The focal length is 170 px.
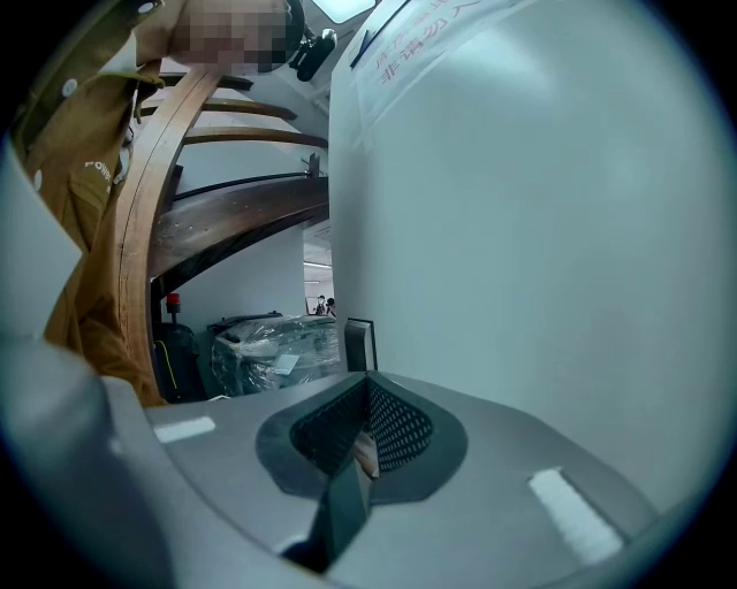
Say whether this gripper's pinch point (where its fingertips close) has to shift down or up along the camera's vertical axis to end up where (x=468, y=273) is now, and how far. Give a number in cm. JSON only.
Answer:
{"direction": "up", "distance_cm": 6.7}

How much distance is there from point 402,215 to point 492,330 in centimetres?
13.2

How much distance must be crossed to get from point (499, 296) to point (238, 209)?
35.34 inches

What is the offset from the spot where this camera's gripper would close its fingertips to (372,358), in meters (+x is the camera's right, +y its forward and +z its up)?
(0.011, 0.116, -0.035)

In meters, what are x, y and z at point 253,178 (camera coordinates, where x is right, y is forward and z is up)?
(-1.541, 1.826, 1.512)

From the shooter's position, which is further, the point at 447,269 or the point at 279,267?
the point at 279,267

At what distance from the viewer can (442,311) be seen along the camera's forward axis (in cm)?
13.4

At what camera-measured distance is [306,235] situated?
289.8 centimetres

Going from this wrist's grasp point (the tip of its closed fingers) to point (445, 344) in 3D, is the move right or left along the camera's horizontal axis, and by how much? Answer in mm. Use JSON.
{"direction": "right", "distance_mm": 68}

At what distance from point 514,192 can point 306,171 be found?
3.43 metres

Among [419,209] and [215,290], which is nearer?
[419,209]

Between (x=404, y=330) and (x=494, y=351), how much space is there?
0.289ft

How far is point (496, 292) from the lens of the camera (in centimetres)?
9.7

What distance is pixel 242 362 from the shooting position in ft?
2.08

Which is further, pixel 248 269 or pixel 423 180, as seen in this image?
pixel 248 269

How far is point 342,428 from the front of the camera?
80 millimetres

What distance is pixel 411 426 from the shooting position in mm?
66

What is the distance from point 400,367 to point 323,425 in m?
0.13

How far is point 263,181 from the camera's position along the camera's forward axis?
6.443 ft

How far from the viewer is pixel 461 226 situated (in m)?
0.12

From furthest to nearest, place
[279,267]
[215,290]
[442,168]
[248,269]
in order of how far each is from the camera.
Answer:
[279,267] > [248,269] > [215,290] > [442,168]

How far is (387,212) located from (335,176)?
206 mm

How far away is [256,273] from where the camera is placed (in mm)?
1870

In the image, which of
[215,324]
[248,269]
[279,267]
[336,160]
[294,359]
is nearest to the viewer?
[336,160]

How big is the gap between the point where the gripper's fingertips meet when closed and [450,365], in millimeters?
76

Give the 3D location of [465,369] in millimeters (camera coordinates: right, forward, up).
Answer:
(73, 116, -59)

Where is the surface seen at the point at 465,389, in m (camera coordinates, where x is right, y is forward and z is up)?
(0.075, 0.115, -0.076)
